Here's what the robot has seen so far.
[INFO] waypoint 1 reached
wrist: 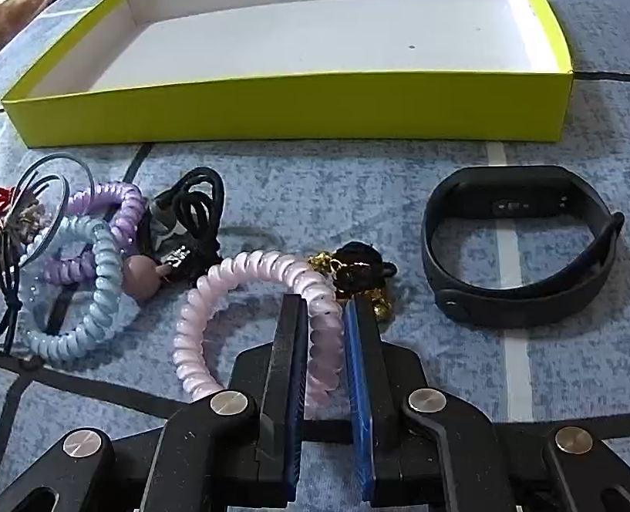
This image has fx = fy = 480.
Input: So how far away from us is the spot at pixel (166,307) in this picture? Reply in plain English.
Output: Around 0.154 m.
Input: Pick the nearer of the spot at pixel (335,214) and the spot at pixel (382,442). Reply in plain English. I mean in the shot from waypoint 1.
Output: The spot at pixel (382,442) sits closer.
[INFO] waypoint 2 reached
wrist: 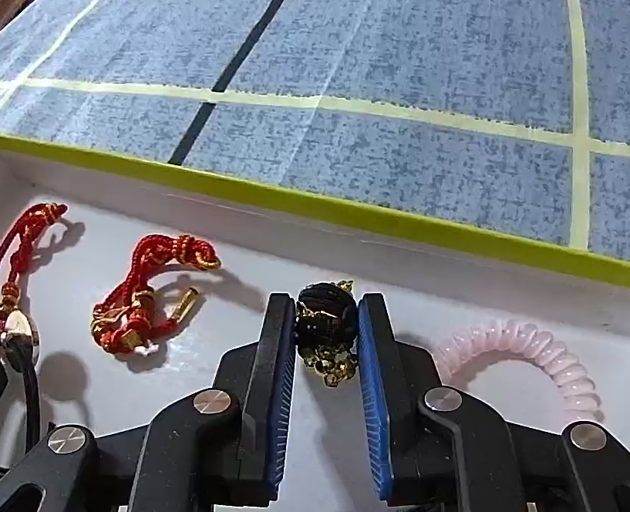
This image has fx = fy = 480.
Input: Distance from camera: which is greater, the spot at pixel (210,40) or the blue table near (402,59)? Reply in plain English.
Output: The spot at pixel (210,40), I'd say.
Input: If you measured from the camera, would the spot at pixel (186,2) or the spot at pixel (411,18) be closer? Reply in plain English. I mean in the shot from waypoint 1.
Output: I'd say the spot at pixel (411,18).
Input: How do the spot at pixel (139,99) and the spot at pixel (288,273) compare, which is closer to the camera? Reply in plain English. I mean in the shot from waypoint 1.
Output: The spot at pixel (288,273).
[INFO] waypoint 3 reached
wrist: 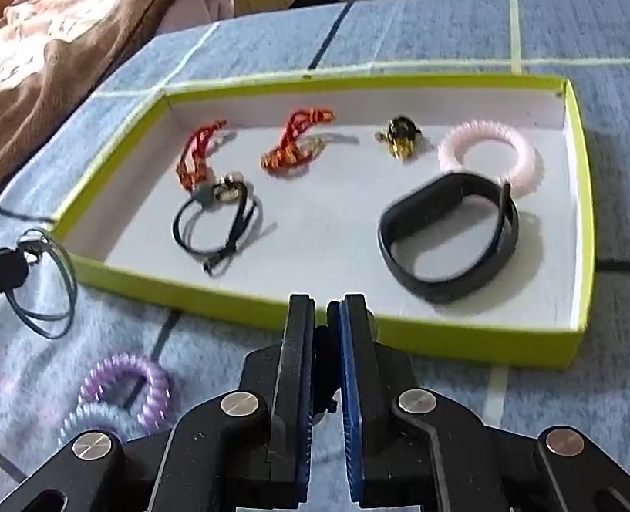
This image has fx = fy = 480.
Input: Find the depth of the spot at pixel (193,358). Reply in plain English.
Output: 0.211 m from the camera.
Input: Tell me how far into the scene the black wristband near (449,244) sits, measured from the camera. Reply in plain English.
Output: Estimated at 0.211 m.
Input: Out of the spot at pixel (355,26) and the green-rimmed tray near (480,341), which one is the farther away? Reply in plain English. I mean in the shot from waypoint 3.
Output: The more distant is the spot at pixel (355,26).
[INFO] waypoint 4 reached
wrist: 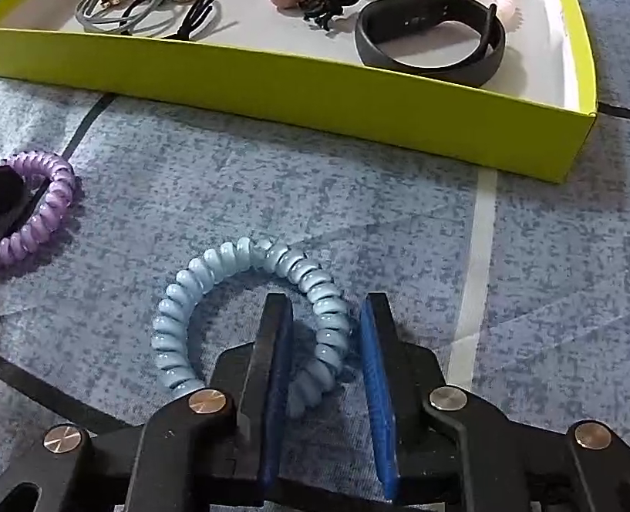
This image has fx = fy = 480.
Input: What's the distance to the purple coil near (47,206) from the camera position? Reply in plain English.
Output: 0.142 m.
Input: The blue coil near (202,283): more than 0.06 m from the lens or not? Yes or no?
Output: Yes.
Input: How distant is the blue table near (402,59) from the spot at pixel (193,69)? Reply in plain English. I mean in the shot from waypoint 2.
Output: Around 0.101 m, point to point.
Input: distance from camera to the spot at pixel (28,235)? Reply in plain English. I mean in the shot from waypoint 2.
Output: Roughly 0.169 m from the viewpoint.
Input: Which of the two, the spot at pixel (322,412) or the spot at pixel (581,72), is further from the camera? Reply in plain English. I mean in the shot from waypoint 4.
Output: The spot at pixel (581,72) lies farther out.
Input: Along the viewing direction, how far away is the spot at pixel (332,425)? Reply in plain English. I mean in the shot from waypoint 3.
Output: 0.178 m or so.
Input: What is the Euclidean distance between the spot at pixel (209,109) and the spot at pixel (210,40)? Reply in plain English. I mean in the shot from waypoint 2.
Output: 0.053 m
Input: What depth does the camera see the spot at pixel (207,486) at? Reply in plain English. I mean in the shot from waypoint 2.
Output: It's about 0.070 m away.
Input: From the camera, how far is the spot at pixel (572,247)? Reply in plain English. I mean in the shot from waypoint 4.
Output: Around 0.136 m.
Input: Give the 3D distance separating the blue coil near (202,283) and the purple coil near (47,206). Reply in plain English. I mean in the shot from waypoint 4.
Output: It's about 0.063 m.
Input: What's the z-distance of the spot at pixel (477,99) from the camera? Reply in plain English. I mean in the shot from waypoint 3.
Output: 0.242 m, roughly.
